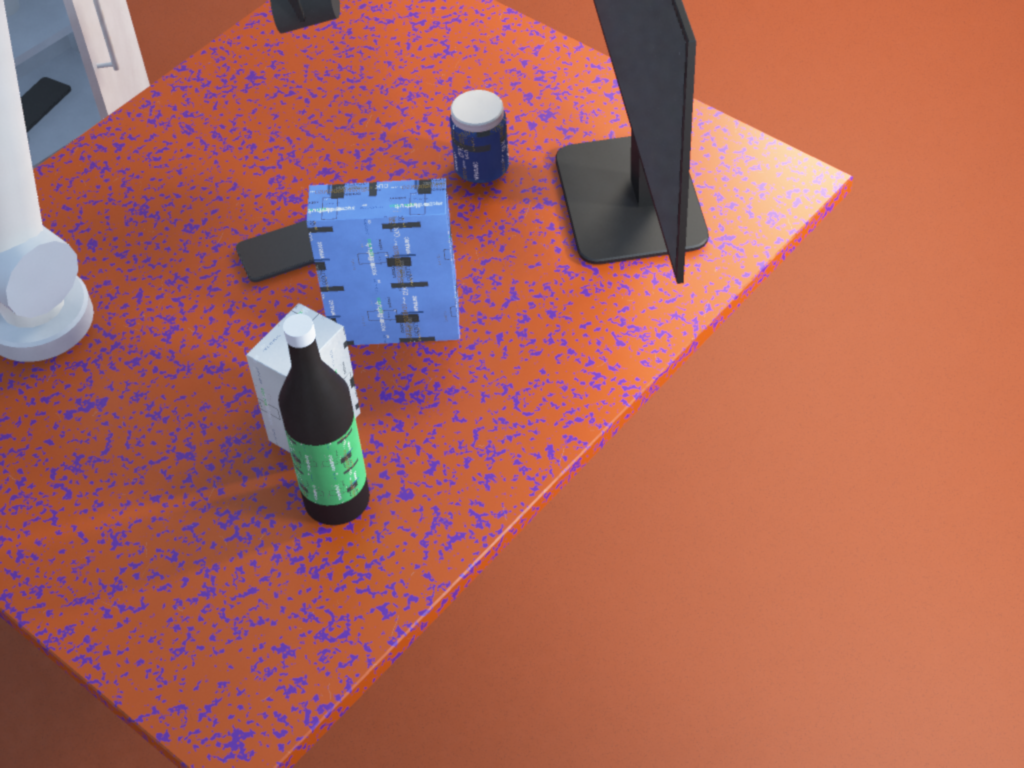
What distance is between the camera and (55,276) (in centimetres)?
196.6

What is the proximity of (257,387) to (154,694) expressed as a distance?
357 mm

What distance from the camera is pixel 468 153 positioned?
2.142 meters

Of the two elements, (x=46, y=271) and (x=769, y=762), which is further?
(x=769, y=762)

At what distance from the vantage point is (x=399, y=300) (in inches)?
77.09

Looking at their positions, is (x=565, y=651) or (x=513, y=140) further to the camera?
(x=565, y=651)

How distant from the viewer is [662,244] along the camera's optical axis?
2089 mm

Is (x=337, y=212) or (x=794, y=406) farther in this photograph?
(x=794, y=406)

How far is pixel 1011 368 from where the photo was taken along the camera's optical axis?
2.757 metres

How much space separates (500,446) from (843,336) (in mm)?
1088

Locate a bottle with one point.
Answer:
(321, 431)

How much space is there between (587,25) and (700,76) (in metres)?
0.278

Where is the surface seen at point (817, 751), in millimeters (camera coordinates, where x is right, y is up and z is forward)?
(435, -523, 2337)

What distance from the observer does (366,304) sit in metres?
1.962

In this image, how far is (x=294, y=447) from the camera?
175.6 centimetres

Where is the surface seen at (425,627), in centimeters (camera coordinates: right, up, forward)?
(-9.4, -26.6, 179.2)

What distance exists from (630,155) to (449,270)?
1.308ft

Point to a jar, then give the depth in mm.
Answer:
(479, 136), 2117 mm

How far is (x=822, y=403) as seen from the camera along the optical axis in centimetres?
272.9
